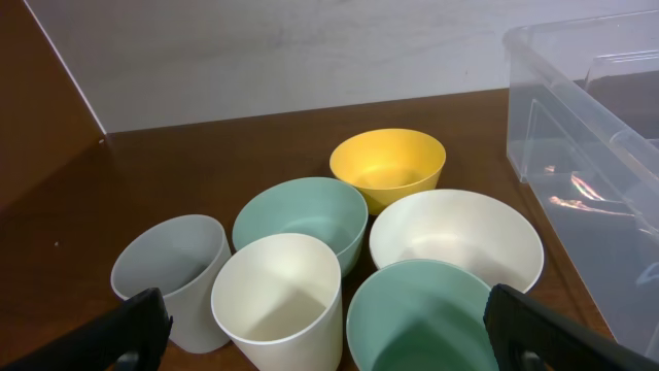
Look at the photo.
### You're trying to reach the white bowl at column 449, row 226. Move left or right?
right

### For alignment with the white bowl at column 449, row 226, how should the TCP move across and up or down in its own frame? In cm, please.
10.5 centimetres right / 8.9 centimetres down

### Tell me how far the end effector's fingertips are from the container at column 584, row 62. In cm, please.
39.9 centimetres

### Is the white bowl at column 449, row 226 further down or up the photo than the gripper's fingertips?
up

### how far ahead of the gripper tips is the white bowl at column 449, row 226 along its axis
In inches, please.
7.1 inches

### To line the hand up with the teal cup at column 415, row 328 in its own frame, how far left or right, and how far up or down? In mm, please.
55 millimetres right / 102 millimetres down

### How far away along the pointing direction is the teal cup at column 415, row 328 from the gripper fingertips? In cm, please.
8.1 centimetres

